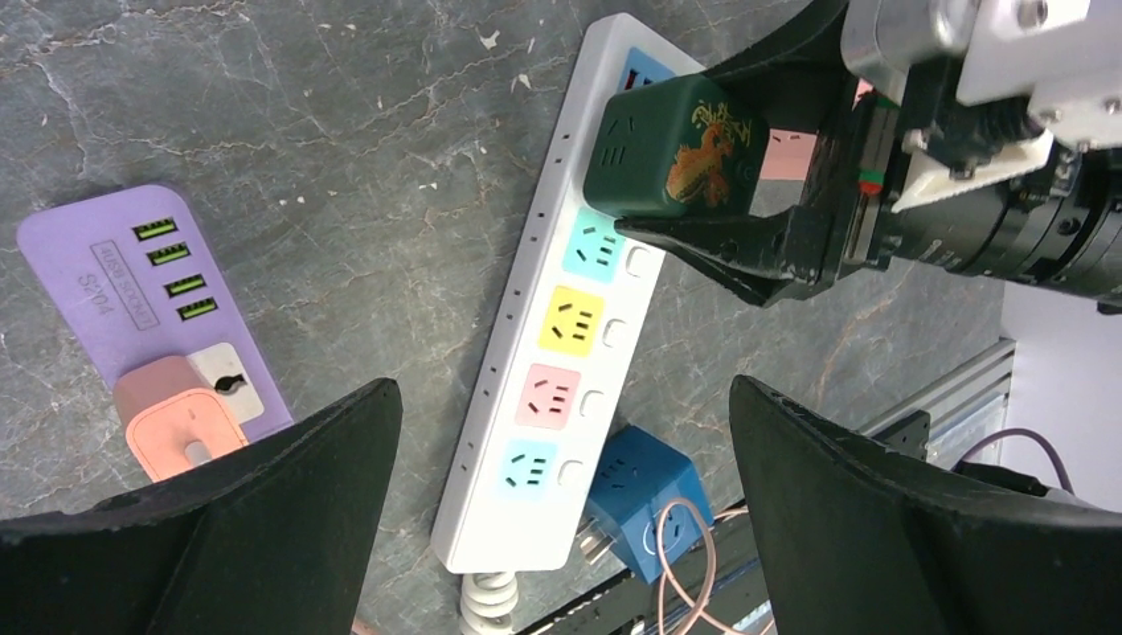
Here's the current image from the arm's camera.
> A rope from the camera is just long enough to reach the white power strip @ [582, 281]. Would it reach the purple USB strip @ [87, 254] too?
Yes
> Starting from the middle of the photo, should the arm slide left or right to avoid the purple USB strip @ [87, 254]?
Right
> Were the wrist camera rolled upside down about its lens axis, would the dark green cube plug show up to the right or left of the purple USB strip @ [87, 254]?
Left
